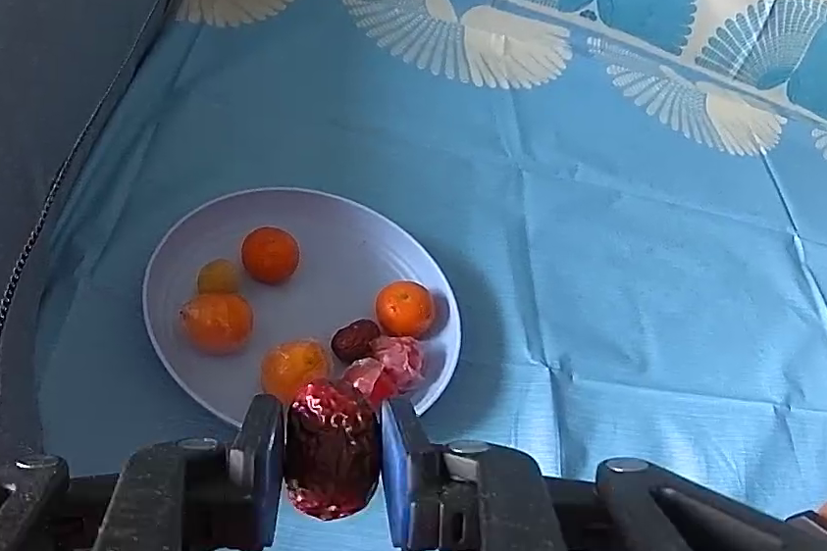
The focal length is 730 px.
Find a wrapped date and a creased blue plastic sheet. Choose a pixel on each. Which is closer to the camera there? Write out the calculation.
Wrapped date: pixel (331, 460), depth ≈ 13.1 cm
Creased blue plastic sheet: pixel (648, 288), depth ≈ 55.0 cm
Depths: 13.1 < 55.0
Closer: wrapped date
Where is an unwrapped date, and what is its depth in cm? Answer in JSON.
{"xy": [351, 338], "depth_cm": 43.9}
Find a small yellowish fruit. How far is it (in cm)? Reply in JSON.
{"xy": [218, 275], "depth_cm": 44.8}
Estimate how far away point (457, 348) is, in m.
0.443
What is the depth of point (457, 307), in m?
0.464
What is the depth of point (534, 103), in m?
0.695
